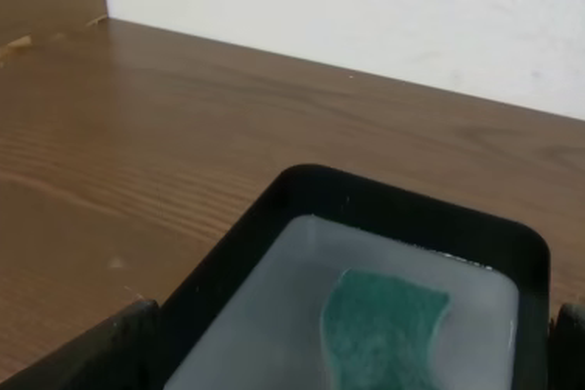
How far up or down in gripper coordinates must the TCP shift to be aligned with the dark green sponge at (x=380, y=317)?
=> You'd move 5.1 inches down.
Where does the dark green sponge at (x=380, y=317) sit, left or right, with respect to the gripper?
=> Right, that's it.
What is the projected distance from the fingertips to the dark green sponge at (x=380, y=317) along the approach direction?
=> Around 5.2 inches to go.
